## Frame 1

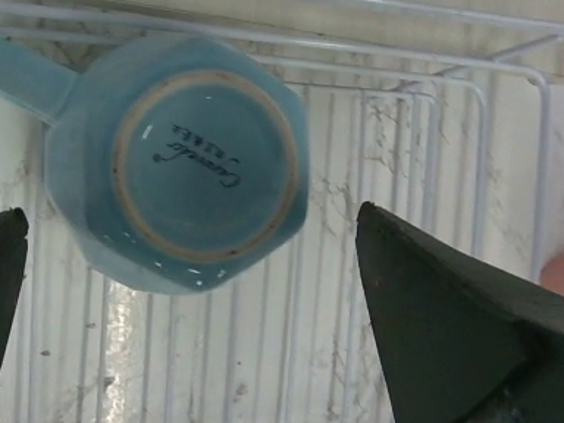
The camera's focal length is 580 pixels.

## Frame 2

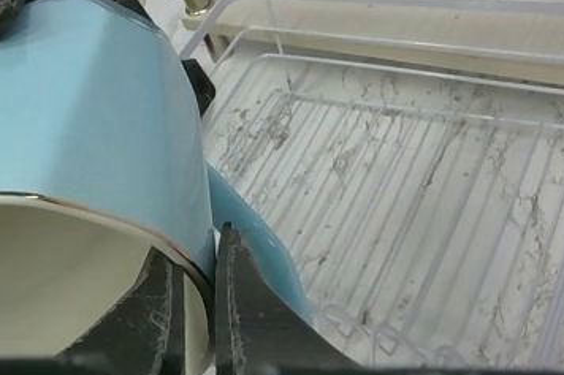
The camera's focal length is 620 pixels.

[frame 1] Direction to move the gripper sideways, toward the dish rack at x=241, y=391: right.
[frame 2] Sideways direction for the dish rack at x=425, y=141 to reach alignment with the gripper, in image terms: left.
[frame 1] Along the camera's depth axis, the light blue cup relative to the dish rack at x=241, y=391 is closer.
